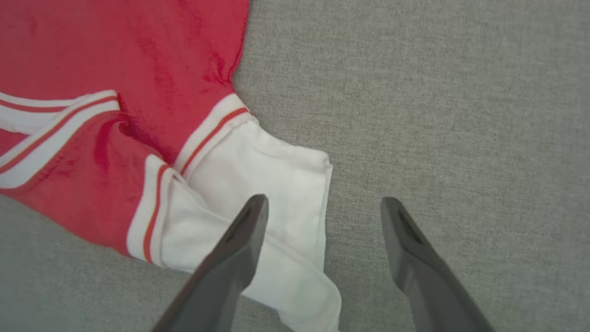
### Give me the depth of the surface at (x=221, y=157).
around 5.8 inches

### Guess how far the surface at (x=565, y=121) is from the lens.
around 5.4 inches

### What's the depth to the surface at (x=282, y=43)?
around 6.5 inches

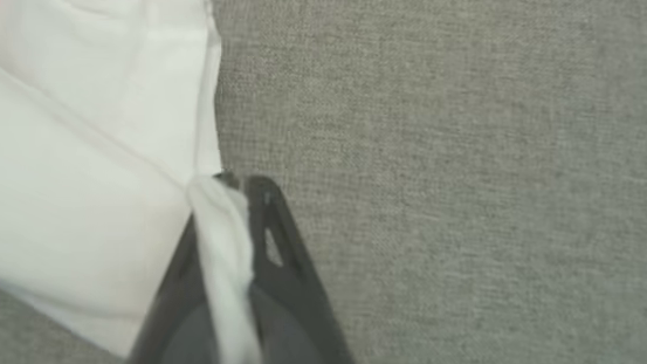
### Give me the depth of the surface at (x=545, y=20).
around 7.1 inches

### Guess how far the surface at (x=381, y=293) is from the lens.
around 5.9 inches

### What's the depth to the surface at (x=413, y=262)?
around 6.0 inches

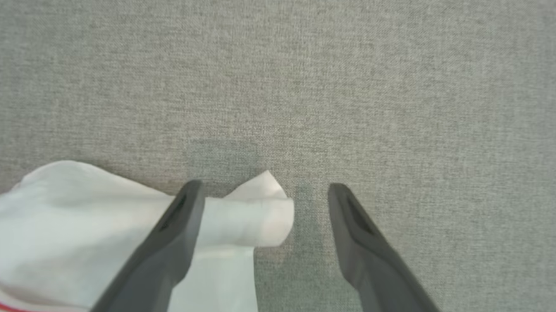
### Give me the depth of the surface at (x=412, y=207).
around 6.3 inches

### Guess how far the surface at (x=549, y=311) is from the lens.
around 6.9 inches

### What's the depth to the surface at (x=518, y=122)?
around 6.8 inches

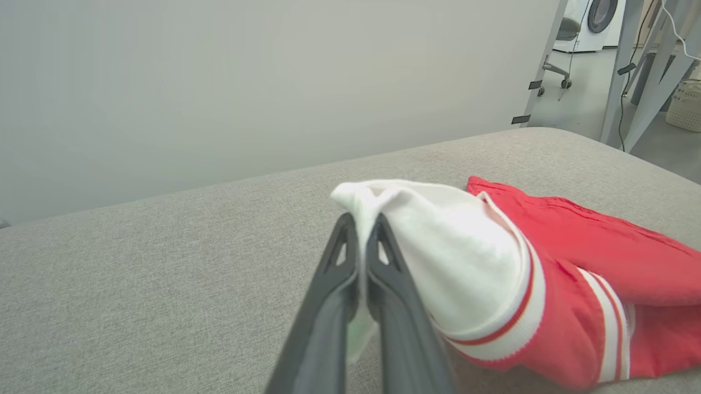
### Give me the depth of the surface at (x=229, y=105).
around 23.5 inches

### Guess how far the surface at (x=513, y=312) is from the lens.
around 4.6 inches

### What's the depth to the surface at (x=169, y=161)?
around 24.0 inches

